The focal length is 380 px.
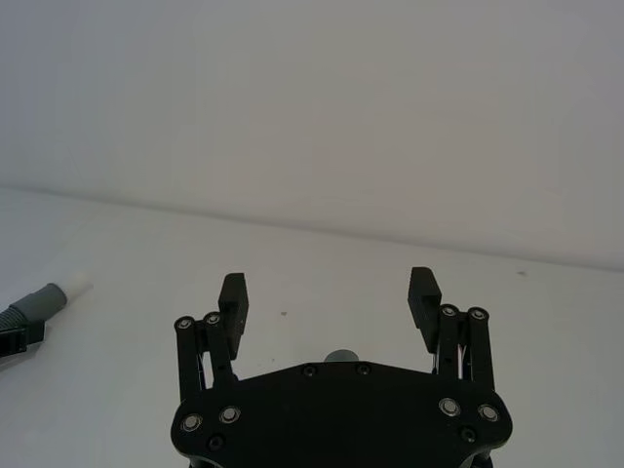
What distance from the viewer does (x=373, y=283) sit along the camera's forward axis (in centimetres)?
38.1

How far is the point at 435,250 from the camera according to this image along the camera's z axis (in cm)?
43.7

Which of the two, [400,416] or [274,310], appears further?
[274,310]

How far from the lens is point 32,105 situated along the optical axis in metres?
0.49

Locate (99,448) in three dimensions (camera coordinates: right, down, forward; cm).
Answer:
(-13.1, 13.3, 23.3)

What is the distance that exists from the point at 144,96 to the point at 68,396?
33.1cm

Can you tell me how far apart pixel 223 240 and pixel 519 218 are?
1.095 ft

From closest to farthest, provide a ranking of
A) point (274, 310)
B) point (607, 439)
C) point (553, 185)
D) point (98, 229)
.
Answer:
point (607, 439) < point (274, 310) < point (553, 185) < point (98, 229)

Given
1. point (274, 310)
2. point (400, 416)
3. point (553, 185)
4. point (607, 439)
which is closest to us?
point (400, 416)

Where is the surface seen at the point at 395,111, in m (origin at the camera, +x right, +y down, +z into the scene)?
(0.083, -0.125, 0.390)

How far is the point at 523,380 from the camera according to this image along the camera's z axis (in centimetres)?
28.6

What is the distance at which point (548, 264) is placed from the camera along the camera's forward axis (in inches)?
16.51

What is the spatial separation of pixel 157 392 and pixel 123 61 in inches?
14.26

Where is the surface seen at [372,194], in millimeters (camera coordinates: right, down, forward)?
(69, -45, 446)

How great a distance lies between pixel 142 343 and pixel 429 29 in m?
0.37

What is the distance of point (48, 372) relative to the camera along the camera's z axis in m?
0.28

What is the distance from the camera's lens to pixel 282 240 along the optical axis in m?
0.45

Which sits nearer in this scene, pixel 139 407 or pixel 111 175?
pixel 139 407

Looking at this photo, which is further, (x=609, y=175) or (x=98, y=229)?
(x=98, y=229)

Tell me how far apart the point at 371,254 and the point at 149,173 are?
1.018ft

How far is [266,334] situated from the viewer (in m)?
0.32

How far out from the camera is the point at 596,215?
40.3cm

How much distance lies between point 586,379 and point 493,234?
18.6 centimetres
